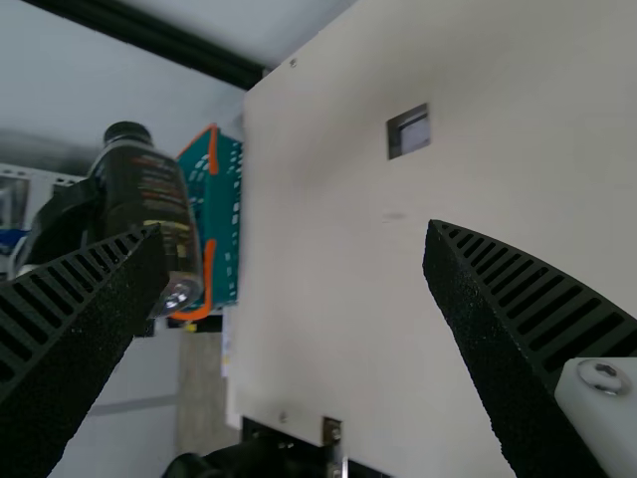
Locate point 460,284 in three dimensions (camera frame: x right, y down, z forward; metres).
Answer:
(0.035, 0.011, 0.097)

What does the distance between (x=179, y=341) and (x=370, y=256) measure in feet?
8.493

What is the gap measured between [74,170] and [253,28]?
3.275ft

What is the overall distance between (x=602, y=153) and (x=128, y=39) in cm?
67.4

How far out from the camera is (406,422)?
1.359ft

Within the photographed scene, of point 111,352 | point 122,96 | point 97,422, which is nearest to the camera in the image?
point 111,352

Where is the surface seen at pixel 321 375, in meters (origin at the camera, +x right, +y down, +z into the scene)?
(0.004, 0.184, 0.523)

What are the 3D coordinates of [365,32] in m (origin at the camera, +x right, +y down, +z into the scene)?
(0.062, -0.277, 0.522)

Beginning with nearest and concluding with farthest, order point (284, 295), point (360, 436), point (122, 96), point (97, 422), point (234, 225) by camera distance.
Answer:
1. point (360, 436)
2. point (284, 295)
3. point (234, 225)
4. point (122, 96)
5. point (97, 422)

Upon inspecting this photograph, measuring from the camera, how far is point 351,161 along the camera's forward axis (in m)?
0.519

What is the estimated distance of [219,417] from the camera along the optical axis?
7.256 ft

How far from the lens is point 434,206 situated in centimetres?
41.3

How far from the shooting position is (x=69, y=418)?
7.6cm

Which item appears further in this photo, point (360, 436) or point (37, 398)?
point (360, 436)

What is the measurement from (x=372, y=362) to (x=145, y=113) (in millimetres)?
848

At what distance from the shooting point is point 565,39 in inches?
12.93

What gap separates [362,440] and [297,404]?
0.131 m

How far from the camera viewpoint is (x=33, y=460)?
67 millimetres

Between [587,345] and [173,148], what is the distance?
4.083ft

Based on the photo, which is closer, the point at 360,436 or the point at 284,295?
the point at 360,436

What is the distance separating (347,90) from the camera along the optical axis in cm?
54.0

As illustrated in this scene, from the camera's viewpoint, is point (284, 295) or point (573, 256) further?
point (284, 295)

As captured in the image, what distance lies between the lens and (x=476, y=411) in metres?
0.358
